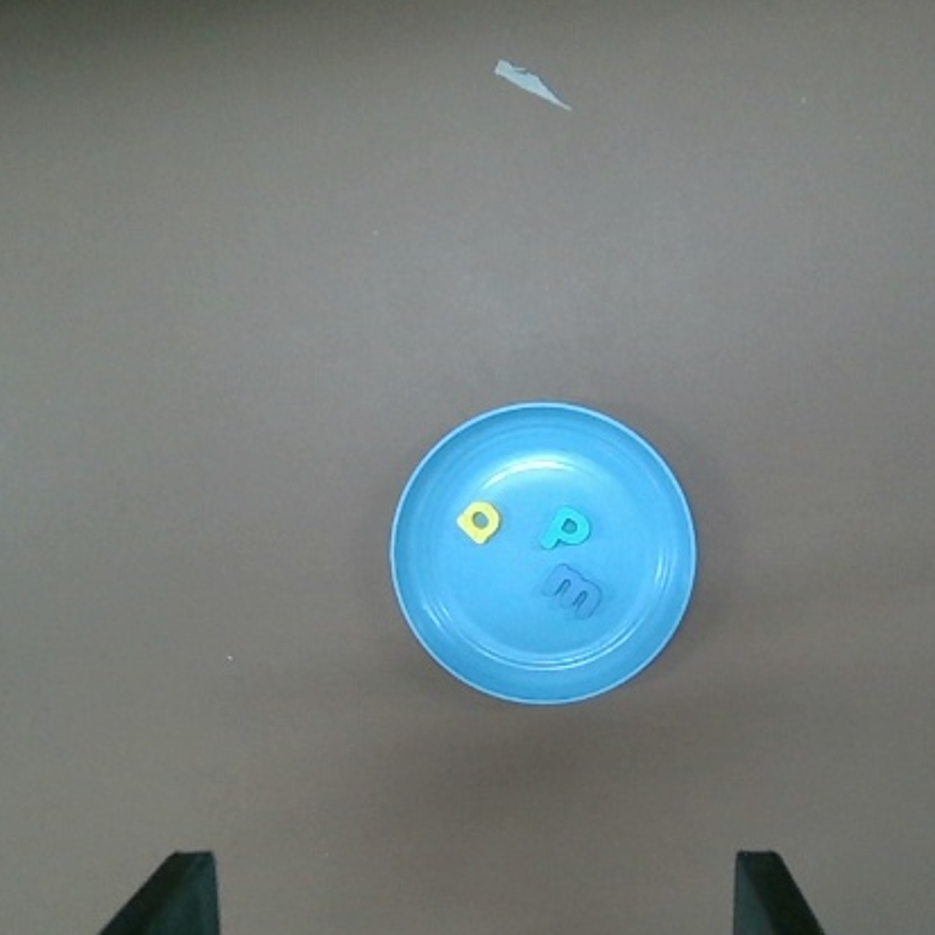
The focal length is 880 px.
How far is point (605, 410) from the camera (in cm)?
58.1
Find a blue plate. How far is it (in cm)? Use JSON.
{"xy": [544, 553], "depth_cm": 58.7}
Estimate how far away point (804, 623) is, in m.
0.595
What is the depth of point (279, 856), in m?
0.627
